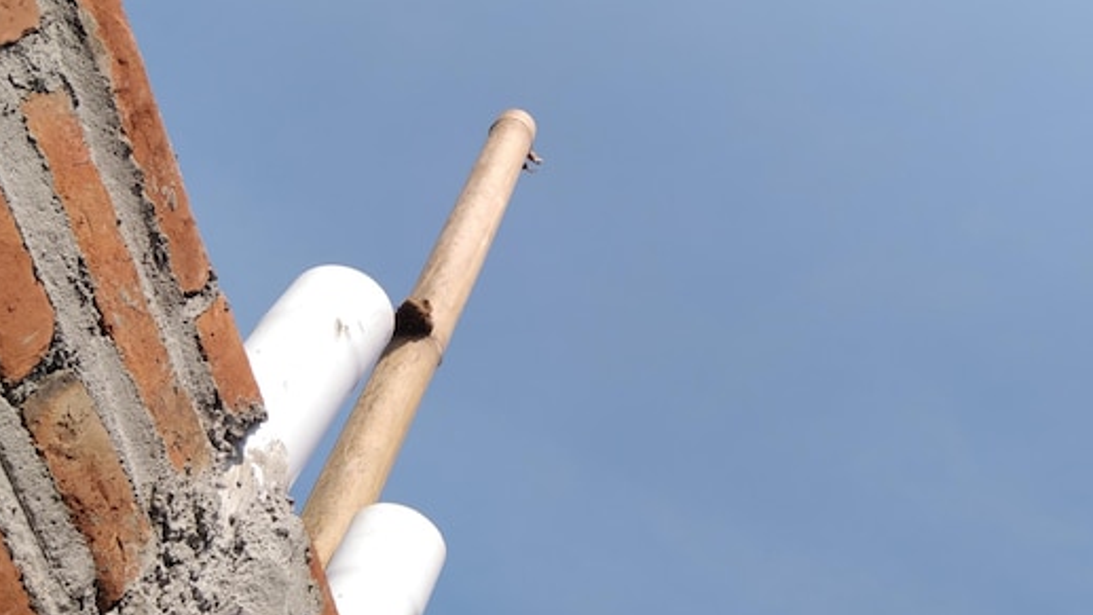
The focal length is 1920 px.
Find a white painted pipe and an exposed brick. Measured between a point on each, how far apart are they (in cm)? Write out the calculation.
White painted pipe: pixel (313, 360), depth ≈ 114.2 cm
Exposed brick: pixel (123, 77), depth ≈ 89.6 cm
Difference across the image ≈ 16.2 cm
Depth difference = 114.2 - 89.6 = 24.6 cm
Total distance = sqrt(difference across the image^2 + depth difference^2) = sqrt(16.2^2 + 24.6^2) = 29.5 cm
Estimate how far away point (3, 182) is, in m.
0.824
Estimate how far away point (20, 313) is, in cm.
82.4
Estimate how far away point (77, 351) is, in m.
0.854
